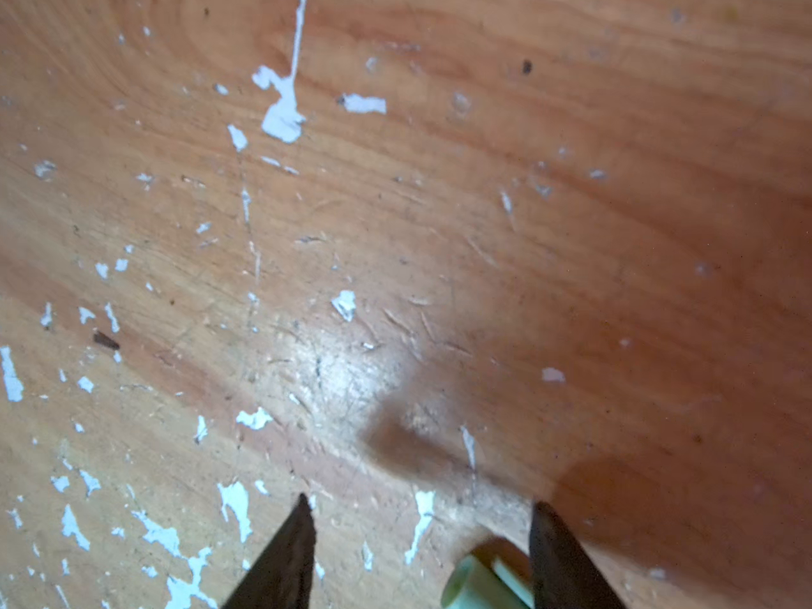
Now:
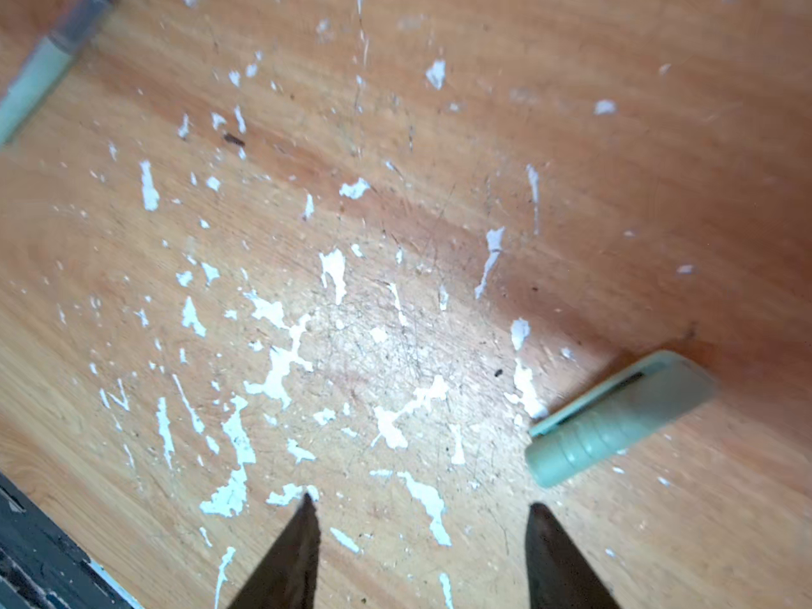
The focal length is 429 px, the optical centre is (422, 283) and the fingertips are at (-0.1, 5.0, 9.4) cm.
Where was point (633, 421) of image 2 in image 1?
out of view
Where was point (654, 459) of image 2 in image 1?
out of view
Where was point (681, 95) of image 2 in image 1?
[648, 376]
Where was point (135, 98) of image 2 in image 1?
out of view
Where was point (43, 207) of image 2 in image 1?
out of view
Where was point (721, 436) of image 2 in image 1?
out of view
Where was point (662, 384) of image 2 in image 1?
out of view
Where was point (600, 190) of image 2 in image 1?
[551, 468]
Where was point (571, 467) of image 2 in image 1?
out of view
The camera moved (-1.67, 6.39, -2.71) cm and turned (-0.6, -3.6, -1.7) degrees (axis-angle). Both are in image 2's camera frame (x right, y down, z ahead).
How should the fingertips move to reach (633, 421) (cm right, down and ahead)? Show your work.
In image 1: out of view, so can't triangulate
Depth by eye ≈ 12.0 cm
Right of the camera ≈ 5.9 cm
Down from the camera ≈ 3.6 cm
From the fingertips = (right, down, depth) − fingertips = (5.9, 3.6, 12.0) − (-0.1, 5.0, 9.4) = (6.0, -1.4, 2.6) cm
Between the fingers? no
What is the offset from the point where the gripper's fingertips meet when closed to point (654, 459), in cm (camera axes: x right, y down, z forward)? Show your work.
In image 1: out of view, so can't triangulate
Depth by eye ≈ 13.0 cm
Right of the camera ≈ 7.1 cm
Down from the camera ≈ 5.0 cm
From the fingertips = (right, down, depth) − fingertips = (7.1, 5.0, 13.0) − (-0.1, 5.0, 9.4) = (7.2, 0.0, 3.6) cm
Between the fingers? no
